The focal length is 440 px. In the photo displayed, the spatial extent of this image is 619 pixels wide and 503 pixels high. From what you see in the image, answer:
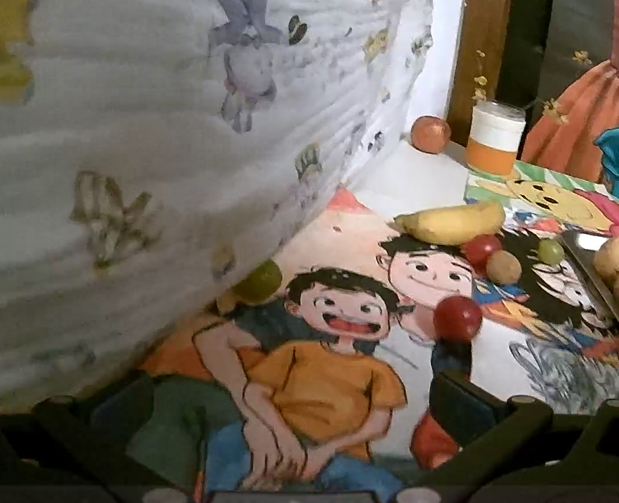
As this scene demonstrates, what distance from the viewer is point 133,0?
9.6 cm

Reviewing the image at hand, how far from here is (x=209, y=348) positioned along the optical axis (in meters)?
0.21

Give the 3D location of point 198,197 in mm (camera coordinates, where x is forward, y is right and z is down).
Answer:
(150, -39, -19)

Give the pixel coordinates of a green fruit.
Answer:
(260,282)

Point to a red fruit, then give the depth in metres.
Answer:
(457, 318), 0.241 metres

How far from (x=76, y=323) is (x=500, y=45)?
721 millimetres

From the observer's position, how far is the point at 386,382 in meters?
0.21

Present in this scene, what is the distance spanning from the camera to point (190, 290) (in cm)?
16.8

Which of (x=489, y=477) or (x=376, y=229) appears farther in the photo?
(x=376, y=229)

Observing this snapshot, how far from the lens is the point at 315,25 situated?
19.3 cm

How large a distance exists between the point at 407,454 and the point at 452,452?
2.3cm

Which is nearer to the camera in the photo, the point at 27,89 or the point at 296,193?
the point at 27,89

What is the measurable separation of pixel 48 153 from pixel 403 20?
416 mm

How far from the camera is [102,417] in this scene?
0.09m

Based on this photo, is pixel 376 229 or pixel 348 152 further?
pixel 376 229

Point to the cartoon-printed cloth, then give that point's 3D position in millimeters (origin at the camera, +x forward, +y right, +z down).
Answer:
[329, 390], at (202, 10, 67)

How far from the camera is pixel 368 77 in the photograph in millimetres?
296

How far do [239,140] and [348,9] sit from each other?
0.408 ft

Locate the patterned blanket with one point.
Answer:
(83, 127)

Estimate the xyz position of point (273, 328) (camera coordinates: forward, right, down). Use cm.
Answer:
(23.7, -2.0, 4.3)

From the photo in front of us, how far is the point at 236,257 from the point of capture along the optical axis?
0.19 metres

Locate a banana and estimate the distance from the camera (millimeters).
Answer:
(454, 222), 362 millimeters
